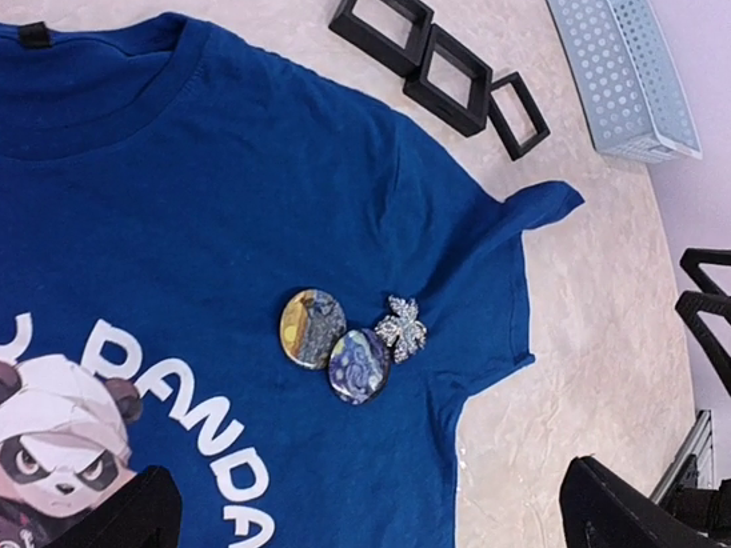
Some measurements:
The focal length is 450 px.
[INFO] measured depth of pixel <583, 103>: 47.8 cm
[INFO] depth gap pixel <480, 118> vs pixel <142, 27>: 12.6 cm
[INFO] distance from camera to pixel <39, 99>: 18.2 cm
[INFO] range to pixel <311, 132>: 27.4 cm
[INFO] farther from lens, pixel <248, 414> or pixel <408, 168>: Pixel <408, 168>
[INFO] Distance (pixel <408, 168>, pixel <142, 27>): 18.9 cm
